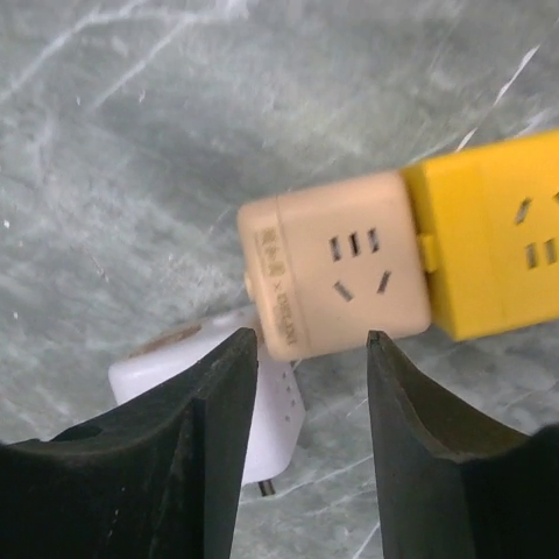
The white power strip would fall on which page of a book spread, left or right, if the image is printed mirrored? Right.
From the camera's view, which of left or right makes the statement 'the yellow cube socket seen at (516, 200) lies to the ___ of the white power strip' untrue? Left.
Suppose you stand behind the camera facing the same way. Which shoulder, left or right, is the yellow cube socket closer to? Right.
